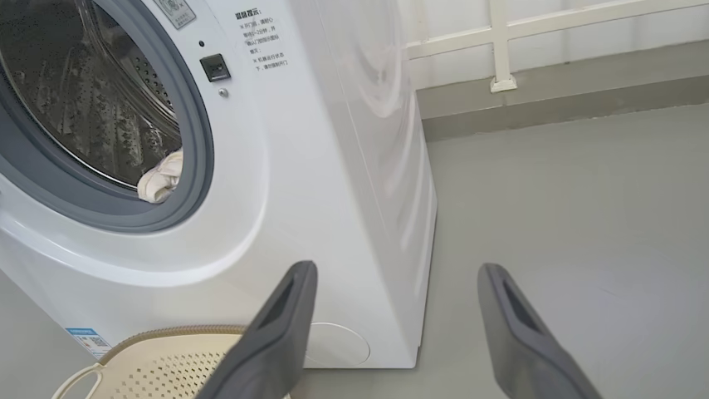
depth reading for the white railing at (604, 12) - 36.1 inches
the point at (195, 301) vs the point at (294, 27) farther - The point at (195, 301)
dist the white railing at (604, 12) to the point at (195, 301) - 41.8 inches
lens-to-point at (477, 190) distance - 34.3 inches
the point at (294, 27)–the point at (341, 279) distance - 10.6 inches
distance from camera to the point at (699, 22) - 38.1 inches
